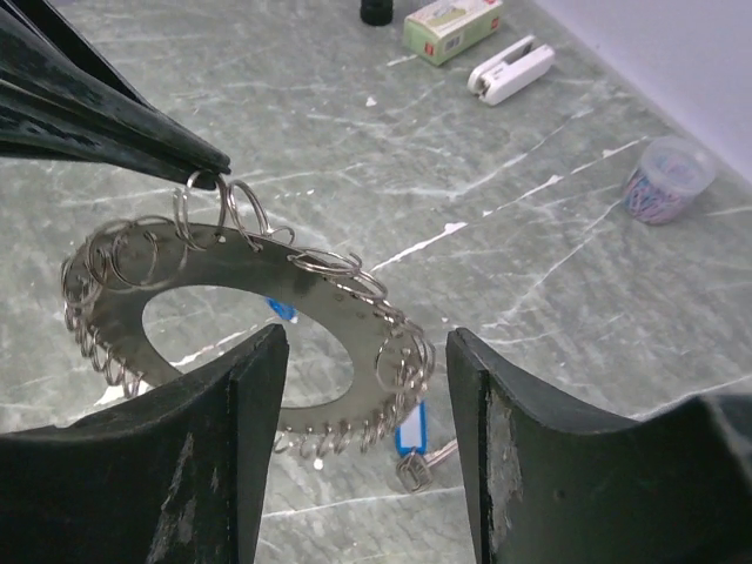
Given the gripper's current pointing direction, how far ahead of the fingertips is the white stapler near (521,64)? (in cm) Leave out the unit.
40.8

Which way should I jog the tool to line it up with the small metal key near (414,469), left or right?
right

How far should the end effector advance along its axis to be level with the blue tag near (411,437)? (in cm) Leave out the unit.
3.9

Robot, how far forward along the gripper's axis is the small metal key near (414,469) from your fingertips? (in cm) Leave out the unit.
1.9

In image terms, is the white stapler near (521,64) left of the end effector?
No.

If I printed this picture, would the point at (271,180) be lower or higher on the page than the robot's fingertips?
Higher.

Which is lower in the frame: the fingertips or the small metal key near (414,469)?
The small metal key near (414,469).

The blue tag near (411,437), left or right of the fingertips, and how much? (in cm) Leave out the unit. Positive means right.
2.2

